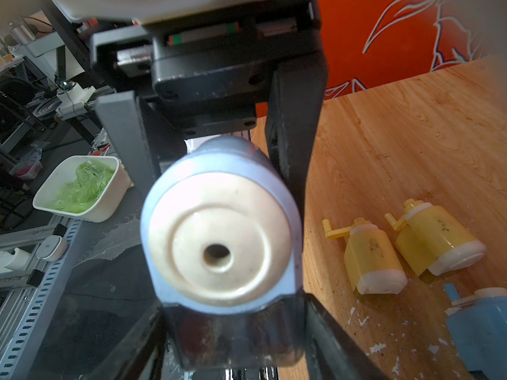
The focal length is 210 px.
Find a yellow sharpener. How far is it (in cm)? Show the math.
Pixel: (435, 243)
Edge pixels: (404, 257), (456, 219)
Span in pixels = sqrt((456 - 404)^2 + (257 - 219)^2) = 64 px
Actual span ≈ 7.9 cm
Depth = focal length * actual span / span in pixels = 210 * 7.9 / 64 = 25.9 cm
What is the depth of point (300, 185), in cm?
9.1
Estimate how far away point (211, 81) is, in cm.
8.5
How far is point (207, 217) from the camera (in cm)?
6.2
